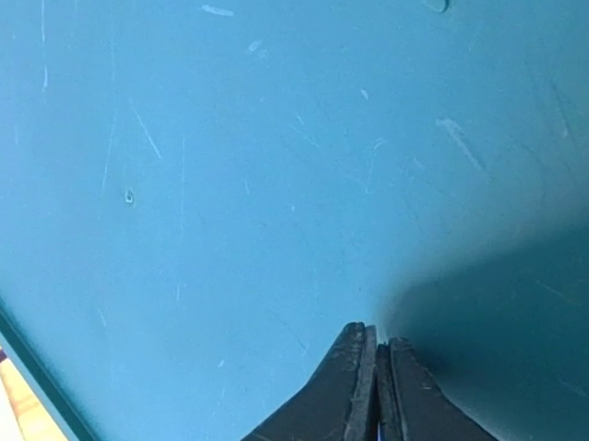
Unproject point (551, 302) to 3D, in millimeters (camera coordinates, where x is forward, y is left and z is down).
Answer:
(125, -44, 14)

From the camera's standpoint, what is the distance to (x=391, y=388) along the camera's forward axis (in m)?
0.114

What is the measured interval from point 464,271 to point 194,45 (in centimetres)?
8.5

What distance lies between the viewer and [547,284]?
0.125 m

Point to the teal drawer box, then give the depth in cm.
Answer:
(400, 98), 14.1 cm

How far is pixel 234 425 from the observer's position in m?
0.207

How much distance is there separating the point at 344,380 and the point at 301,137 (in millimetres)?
60

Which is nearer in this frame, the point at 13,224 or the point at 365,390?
the point at 365,390

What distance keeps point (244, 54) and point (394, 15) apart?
1.60 inches

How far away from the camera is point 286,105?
158mm

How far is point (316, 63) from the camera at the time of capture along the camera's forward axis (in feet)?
0.495

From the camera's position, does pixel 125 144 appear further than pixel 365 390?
Yes

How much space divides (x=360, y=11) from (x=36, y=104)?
13.8cm

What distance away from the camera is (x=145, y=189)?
8.18 inches

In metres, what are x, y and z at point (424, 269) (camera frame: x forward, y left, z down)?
(0.144, -0.025, 0.009)

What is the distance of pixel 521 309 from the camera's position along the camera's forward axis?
0.427 feet

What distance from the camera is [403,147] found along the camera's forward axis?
14.2cm

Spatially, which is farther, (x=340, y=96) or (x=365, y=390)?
(x=340, y=96)
